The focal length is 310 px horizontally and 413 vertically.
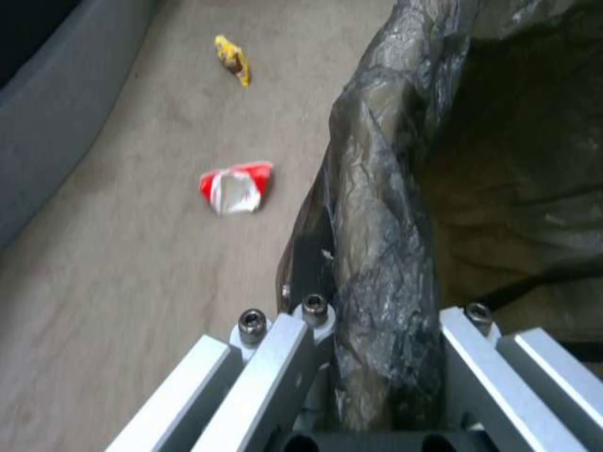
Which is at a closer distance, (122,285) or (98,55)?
(122,285)

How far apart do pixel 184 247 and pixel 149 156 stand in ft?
0.80

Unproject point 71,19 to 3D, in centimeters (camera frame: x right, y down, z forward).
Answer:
(-51.8, -35.6, 68.5)

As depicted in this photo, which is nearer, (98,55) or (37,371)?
(37,371)

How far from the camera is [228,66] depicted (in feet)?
2.88

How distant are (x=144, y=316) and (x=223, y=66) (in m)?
0.60

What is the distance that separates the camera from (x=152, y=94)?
84.7cm

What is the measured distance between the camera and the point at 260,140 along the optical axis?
0.74m

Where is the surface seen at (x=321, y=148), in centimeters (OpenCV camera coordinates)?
(4.9, -13.9, 70.9)

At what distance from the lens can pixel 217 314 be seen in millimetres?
523

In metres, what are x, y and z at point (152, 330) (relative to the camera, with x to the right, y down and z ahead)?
(-0.252, 0.131, 0.519)

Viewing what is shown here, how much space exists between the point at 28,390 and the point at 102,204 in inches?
11.79

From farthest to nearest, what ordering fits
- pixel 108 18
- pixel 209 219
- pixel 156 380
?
pixel 108 18
pixel 209 219
pixel 156 380

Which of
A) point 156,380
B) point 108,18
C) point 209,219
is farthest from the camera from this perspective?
point 108,18

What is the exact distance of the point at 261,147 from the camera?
2.389 ft

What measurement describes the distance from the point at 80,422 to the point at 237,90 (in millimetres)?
653

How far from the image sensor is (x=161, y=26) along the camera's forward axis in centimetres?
102.9

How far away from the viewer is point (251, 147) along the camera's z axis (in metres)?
0.73

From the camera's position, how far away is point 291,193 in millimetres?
644

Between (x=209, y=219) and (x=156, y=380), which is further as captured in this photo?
(x=209, y=219)

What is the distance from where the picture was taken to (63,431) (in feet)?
1.46

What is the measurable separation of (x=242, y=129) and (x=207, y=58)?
29.0 cm

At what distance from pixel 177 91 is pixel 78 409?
2.063ft
